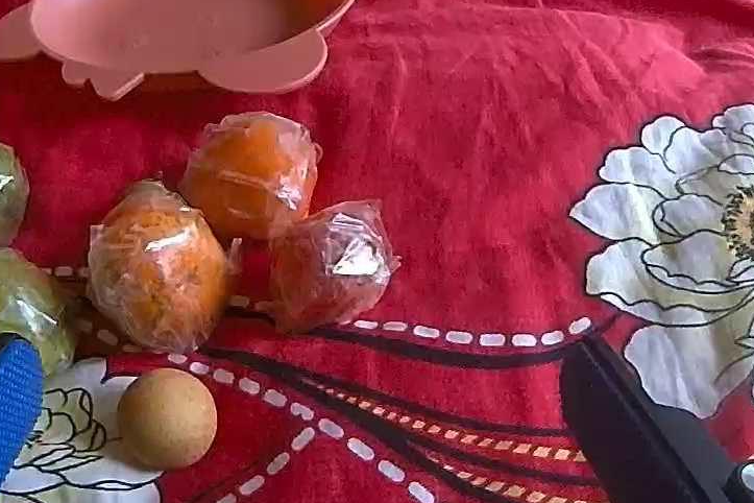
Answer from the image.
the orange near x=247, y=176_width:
1.5 inches
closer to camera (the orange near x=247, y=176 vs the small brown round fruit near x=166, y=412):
the small brown round fruit
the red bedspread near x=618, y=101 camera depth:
8.5 inches
